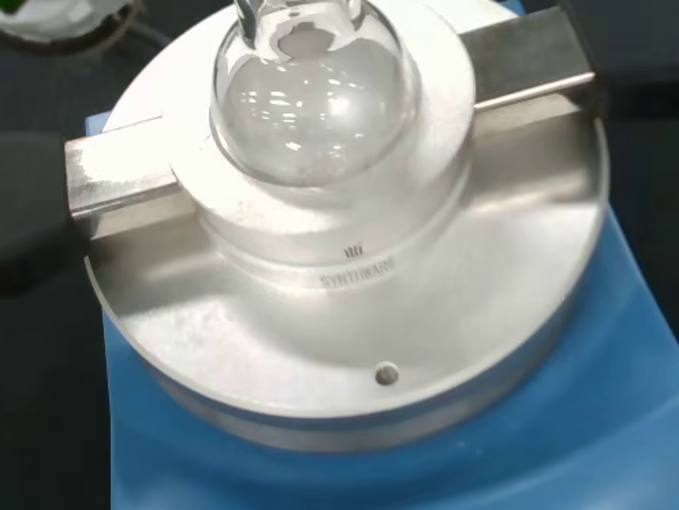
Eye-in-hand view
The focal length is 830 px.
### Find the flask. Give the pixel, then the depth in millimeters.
(313, 79), 179 mm

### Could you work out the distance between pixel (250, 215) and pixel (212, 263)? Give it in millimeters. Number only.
31

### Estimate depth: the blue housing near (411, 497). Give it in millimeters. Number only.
220

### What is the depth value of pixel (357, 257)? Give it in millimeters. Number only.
204

